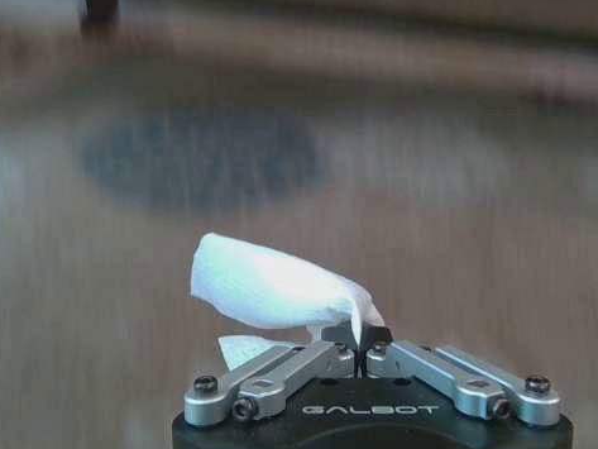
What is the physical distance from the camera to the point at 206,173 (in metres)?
0.66

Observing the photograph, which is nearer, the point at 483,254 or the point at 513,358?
the point at 513,358

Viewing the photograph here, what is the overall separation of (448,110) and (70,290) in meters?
0.70

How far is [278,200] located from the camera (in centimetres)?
61.5

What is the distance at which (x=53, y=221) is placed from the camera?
1.783 ft

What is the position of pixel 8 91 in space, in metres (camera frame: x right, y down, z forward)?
(-0.471, -0.216, 0.824)

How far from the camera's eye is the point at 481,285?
0.50m

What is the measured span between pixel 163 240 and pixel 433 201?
12.88 inches

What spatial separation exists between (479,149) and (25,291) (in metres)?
0.63

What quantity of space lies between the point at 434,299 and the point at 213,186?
30.9 centimetres

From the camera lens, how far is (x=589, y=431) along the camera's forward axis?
14.49 inches

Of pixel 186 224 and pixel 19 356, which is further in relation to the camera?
pixel 186 224

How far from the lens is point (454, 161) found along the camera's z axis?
72.0 cm

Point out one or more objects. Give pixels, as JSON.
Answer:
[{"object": "paper", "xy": [269, 283]}]

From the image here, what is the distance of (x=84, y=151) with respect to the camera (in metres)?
0.68

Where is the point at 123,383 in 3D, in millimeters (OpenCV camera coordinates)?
(-134, 122, 387)

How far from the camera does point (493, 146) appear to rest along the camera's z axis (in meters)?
0.78

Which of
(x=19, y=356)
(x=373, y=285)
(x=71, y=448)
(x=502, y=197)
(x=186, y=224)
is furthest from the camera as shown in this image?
(x=502, y=197)
